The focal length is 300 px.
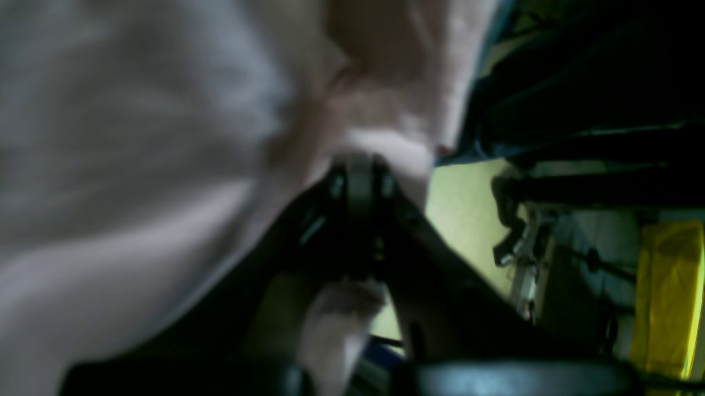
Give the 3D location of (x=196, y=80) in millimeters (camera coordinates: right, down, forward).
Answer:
(-56, -42, 103)

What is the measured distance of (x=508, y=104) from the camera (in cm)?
76.1

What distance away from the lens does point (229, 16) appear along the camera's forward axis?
10.2 centimetres

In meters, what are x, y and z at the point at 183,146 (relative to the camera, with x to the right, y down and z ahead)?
(-0.062, -0.019, 0.106)

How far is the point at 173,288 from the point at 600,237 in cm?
321.3

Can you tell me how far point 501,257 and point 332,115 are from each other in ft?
5.68

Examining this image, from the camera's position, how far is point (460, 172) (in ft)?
4.89

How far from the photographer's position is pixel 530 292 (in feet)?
5.45

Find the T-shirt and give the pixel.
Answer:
(137,137)

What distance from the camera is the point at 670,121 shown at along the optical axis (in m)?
0.52

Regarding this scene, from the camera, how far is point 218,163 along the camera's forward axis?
0.363 ft

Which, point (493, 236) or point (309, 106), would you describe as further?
point (493, 236)

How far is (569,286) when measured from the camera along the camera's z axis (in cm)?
215.1

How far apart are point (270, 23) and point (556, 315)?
2484 millimetres

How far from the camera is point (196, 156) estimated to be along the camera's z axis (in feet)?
0.35

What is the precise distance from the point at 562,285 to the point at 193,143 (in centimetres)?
252.9

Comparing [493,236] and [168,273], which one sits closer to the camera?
[168,273]

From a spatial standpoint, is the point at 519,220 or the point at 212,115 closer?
the point at 212,115
